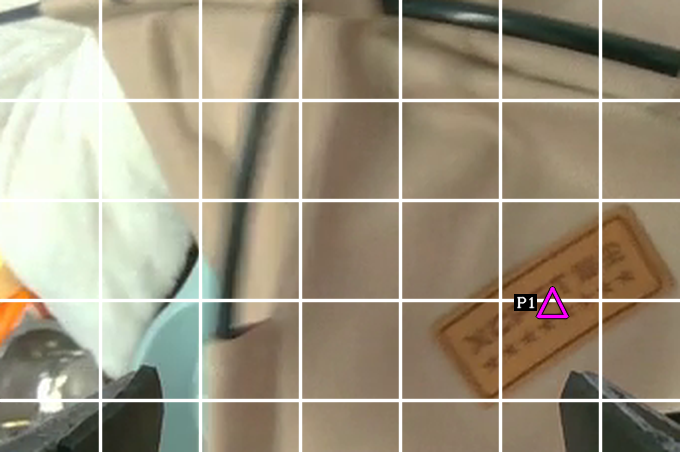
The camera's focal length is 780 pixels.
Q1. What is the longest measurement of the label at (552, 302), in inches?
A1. 2.6 in

